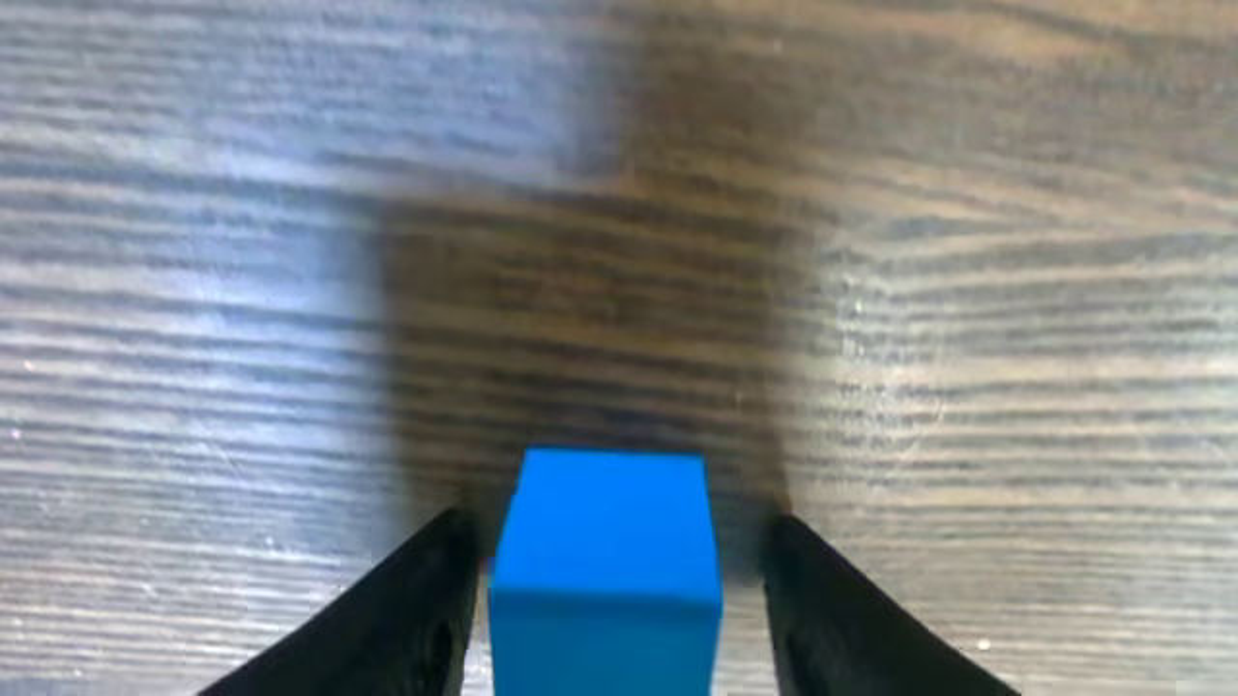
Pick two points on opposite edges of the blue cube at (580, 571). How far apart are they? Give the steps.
Physical size ~ 2.6 cm
Endpoints: (492, 571), (720, 571)
Size in pixels = 720 - 492 = 228 px
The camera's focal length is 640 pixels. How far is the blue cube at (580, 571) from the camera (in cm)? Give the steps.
Distance = focal length * physical size / size in pixels = 640 * 2.6 / 228 = 7.3 cm
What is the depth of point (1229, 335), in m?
0.08
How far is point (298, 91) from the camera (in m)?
0.07
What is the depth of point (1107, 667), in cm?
10.7
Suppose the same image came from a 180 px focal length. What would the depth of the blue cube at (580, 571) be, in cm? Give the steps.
Distance = focal length * physical size / size in pixels = 180 * 2.6 / 228 = 2.1 cm
